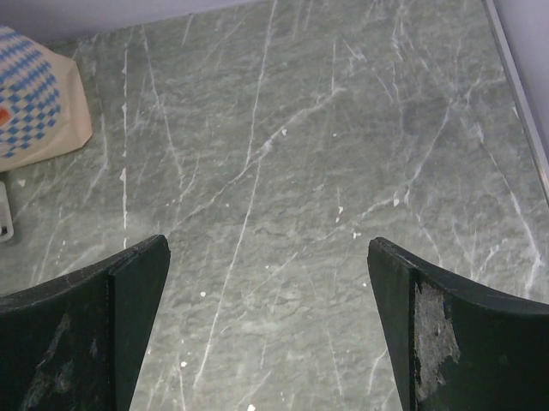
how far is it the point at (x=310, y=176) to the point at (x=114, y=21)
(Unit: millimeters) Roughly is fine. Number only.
453
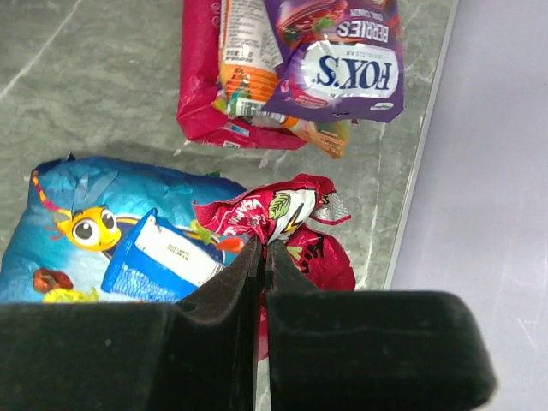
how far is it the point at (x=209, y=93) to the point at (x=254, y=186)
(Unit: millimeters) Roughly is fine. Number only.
103
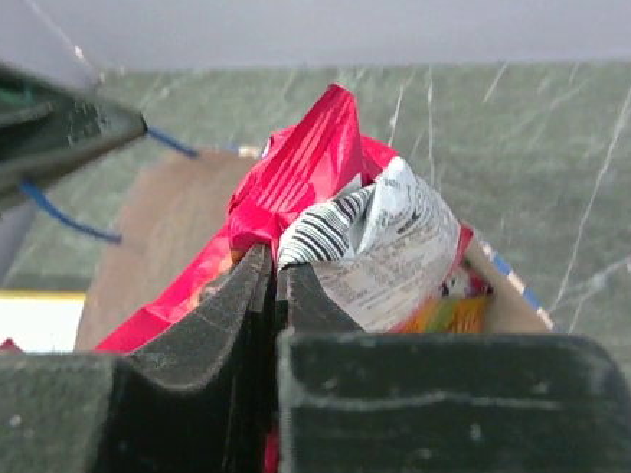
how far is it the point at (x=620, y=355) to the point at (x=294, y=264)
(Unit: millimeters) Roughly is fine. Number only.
490
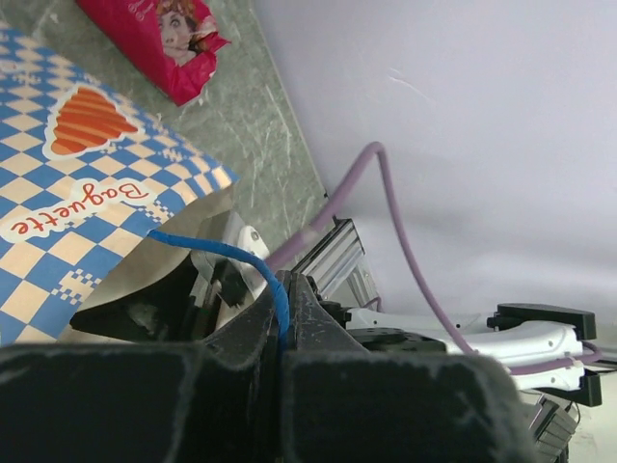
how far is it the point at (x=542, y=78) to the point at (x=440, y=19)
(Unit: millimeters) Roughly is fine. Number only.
172
